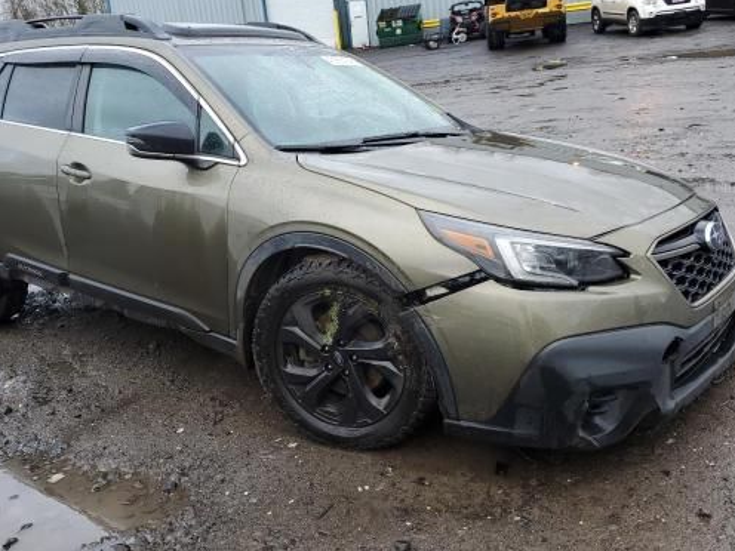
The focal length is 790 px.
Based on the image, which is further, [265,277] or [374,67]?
[374,67]

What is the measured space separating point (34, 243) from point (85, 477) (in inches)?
62.1

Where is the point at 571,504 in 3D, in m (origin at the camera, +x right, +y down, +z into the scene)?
(0.71, 0.80, 2.83)

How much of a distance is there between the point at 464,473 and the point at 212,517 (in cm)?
96

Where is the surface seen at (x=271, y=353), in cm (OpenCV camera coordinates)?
(-40, 32, 329)

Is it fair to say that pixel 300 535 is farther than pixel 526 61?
No

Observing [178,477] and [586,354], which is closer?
[586,354]

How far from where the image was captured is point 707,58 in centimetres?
1734

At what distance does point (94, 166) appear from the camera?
3797 mm

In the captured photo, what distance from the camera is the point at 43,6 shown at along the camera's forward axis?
2562 inches

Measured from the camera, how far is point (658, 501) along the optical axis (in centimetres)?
280

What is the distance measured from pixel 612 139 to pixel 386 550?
7.88m

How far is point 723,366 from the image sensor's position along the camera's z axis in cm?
311

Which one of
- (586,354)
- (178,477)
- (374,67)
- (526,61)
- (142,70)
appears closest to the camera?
(586,354)

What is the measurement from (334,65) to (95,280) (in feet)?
5.59

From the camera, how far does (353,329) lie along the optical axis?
3.04m

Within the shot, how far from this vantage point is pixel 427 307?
2799 millimetres

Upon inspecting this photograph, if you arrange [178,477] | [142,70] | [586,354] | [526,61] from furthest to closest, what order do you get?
[526,61], [142,70], [178,477], [586,354]

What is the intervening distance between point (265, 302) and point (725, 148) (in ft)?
22.2

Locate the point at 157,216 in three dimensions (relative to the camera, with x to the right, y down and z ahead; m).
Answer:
(-0.95, -0.26, 3.53)

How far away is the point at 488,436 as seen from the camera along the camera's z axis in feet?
9.26

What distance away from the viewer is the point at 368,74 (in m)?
4.39

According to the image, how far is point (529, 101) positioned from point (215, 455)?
11876 millimetres
